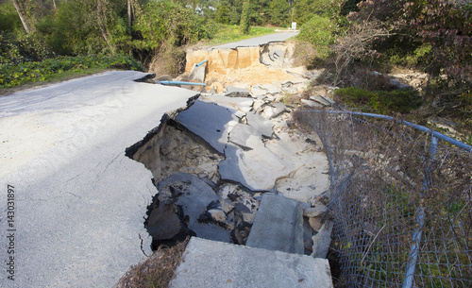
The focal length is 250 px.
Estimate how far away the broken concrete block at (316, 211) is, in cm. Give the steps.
Edges: (303, 213), (325, 210)
Physical span ≈ 31.4 cm
Span in pixels = √((325 - 303)² + (213 - 210)²) = 22 px
Distance = focal length × physical span / span in pixels = 250 × 31.4 / 22 = 356.8 cm
